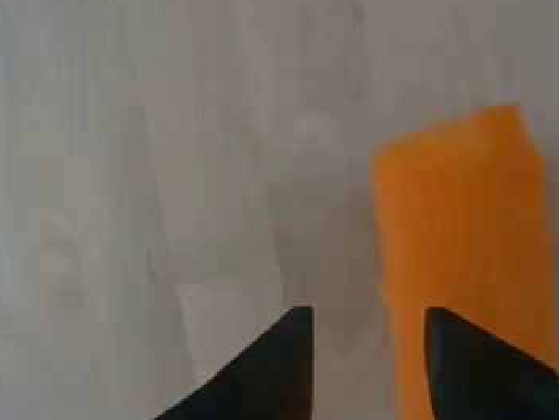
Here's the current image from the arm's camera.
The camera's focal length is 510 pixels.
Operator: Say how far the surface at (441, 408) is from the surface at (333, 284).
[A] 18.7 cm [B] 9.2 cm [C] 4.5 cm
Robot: B
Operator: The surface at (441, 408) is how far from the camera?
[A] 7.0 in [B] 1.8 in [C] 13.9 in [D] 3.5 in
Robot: D
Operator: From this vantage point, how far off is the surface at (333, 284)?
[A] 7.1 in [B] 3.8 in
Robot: A
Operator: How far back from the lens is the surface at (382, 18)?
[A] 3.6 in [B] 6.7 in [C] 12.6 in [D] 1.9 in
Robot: B
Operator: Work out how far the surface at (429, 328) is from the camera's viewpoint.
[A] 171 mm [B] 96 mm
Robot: B
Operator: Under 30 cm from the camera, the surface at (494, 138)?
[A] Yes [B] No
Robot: A
